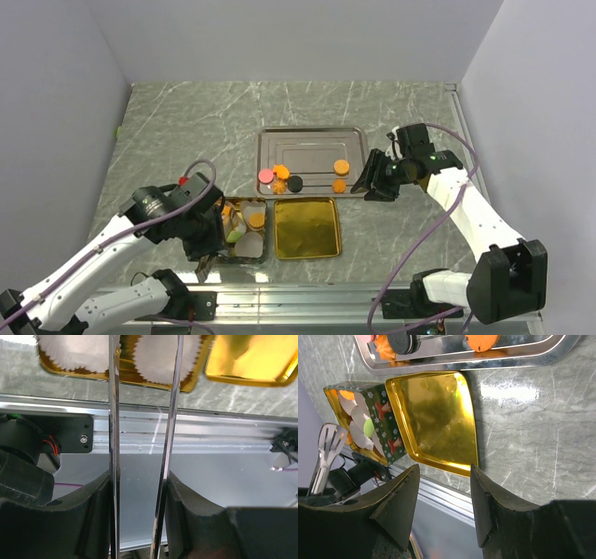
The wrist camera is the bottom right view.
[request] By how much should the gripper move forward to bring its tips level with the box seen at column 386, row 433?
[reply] About 0.177 m.
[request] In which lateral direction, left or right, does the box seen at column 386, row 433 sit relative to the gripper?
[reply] Left.
